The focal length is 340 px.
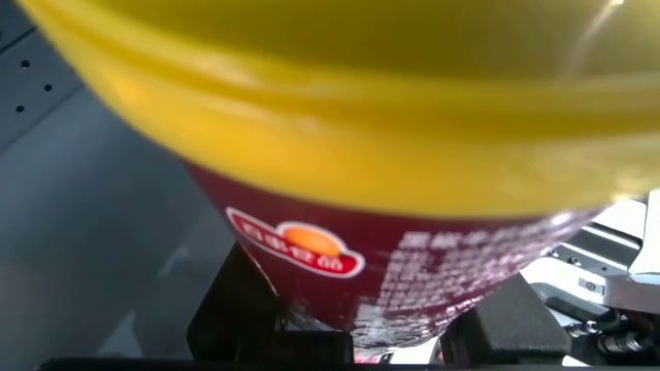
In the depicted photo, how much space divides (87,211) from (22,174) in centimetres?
5.3

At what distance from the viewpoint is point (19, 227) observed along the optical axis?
227 mm

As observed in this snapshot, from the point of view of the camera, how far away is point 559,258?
410 mm

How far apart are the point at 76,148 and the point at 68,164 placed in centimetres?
1.4

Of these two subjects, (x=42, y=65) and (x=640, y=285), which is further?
(x=640, y=285)

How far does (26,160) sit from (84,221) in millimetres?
65

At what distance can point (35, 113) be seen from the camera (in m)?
0.253

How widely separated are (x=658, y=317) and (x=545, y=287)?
98 mm

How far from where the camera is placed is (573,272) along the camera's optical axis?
1.295 ft

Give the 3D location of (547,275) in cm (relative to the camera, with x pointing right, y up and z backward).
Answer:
(25.8, -10.2, -39.4)

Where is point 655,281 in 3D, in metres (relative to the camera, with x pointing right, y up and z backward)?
(0.368, -0.104, -0.375)

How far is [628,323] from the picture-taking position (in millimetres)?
350

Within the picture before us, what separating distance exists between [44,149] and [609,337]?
1.802 feet

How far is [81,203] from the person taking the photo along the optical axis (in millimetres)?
240

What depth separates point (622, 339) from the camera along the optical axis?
13.45 inches

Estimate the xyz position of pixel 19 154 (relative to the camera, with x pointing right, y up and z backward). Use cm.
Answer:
(-22.8, 2.6, -24.4)

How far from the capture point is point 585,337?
360mm

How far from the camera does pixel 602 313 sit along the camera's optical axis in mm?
364

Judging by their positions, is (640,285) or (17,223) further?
(640,285)

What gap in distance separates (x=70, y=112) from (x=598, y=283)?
555 millimetres
